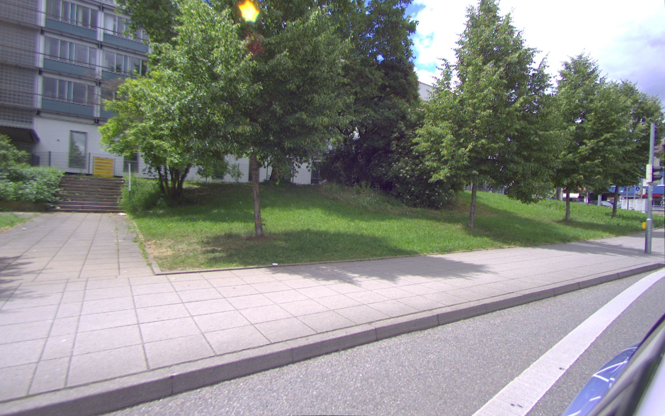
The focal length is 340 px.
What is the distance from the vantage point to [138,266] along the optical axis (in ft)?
19.0

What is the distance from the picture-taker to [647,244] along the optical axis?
12877 mm

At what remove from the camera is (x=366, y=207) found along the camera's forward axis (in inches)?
674

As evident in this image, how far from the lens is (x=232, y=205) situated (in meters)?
15.1

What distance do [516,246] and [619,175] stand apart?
59.1 feet

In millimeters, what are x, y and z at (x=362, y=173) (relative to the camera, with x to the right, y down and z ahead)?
(2347, -2033, 23654)

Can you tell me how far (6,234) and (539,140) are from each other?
15.8 meters

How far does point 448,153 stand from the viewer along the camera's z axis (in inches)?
478

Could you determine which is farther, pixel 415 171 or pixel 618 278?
pixel 415 171

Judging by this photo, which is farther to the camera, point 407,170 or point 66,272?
point 407,170

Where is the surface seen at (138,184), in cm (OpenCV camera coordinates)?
(-1018, -100, 1841)

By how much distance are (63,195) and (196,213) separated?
7605 mm

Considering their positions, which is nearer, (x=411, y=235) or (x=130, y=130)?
(x=411, y=235)

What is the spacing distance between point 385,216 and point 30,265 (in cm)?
1153

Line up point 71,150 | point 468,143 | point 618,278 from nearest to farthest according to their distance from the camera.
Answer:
point 618,278
point 468,143
point 71,150

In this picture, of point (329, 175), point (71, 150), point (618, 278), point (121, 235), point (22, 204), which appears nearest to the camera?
point (618, 278)

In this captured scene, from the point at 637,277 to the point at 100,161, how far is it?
32.8m

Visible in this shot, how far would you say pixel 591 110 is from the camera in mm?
17854

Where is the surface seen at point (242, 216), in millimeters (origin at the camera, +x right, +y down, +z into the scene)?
(-3093, 447, 12426)

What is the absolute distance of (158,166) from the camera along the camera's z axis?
15.8 meters

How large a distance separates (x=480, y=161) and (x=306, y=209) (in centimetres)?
723

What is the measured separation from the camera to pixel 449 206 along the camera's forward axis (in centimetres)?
1990

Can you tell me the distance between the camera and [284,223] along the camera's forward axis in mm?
11678
